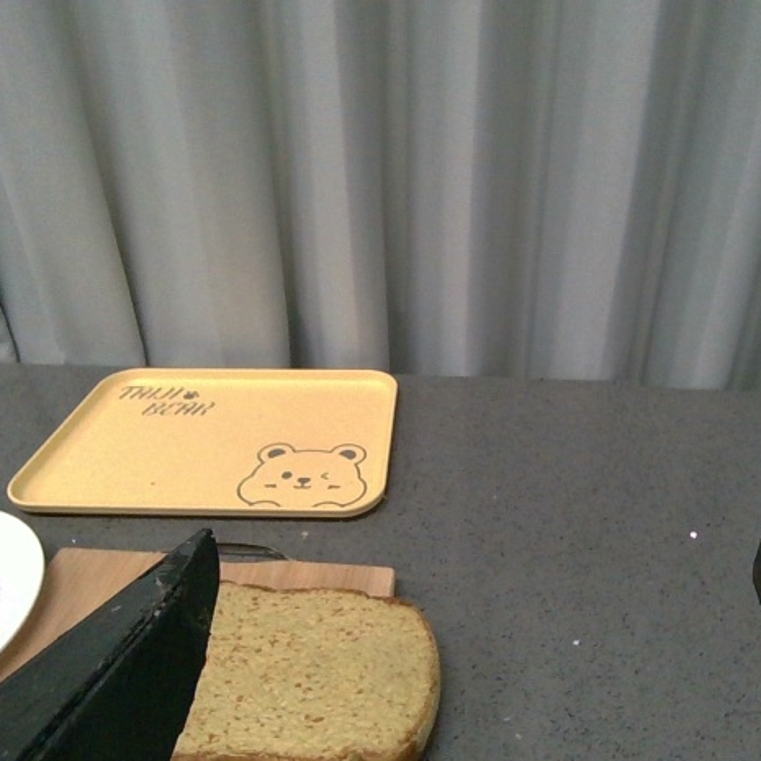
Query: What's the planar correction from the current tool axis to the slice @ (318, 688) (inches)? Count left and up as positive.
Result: [2.5, -9.4]
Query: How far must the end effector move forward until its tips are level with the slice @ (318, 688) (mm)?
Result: 148
